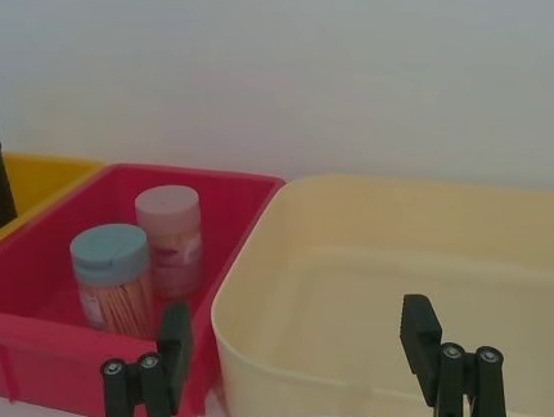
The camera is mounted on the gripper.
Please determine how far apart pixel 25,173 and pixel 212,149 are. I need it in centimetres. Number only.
19.4

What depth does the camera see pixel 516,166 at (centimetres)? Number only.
47.5

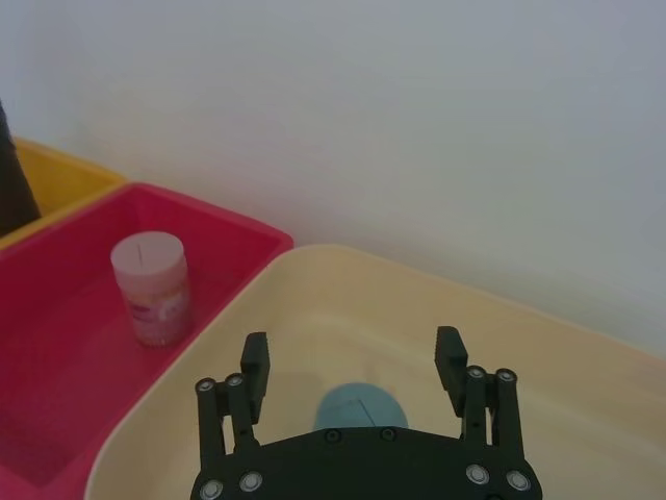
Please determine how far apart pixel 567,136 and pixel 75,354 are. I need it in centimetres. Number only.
40.0

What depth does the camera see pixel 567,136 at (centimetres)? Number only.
28.8

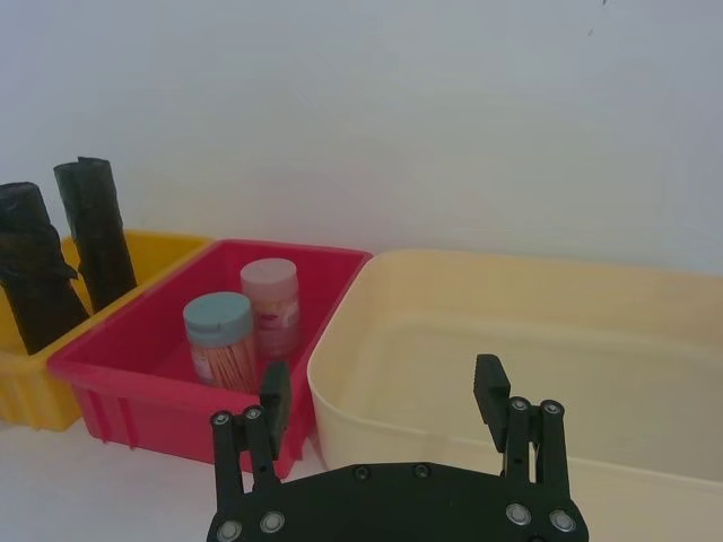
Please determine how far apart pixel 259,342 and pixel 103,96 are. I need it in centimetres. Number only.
37.2

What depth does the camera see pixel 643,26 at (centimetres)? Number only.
38.3

